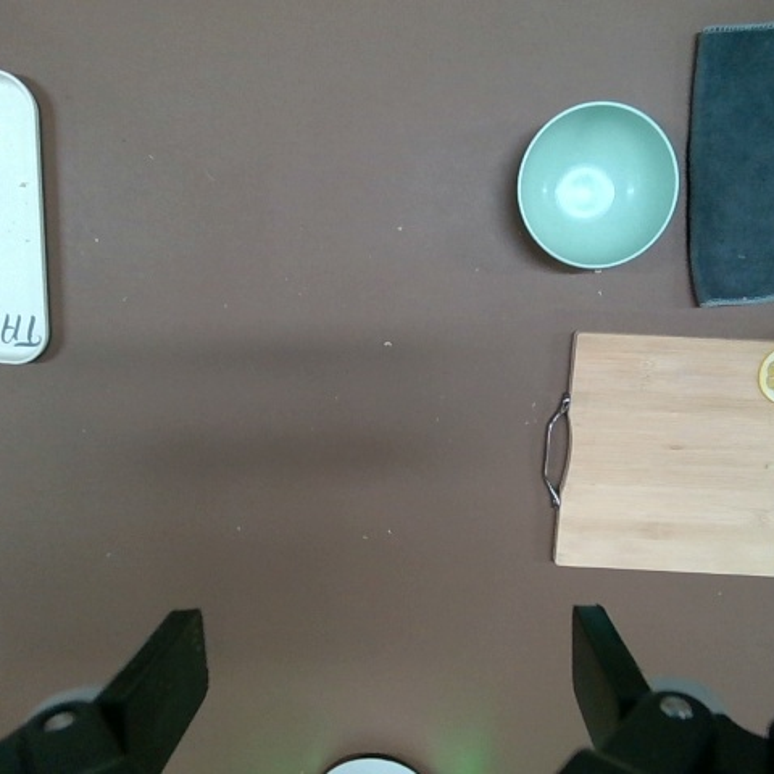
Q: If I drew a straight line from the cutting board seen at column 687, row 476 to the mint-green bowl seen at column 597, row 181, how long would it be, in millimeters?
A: 295
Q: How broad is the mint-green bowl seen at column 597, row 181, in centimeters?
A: 13.4
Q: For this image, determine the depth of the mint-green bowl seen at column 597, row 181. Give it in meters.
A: 0.556
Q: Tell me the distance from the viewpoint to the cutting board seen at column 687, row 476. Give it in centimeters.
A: 61.0
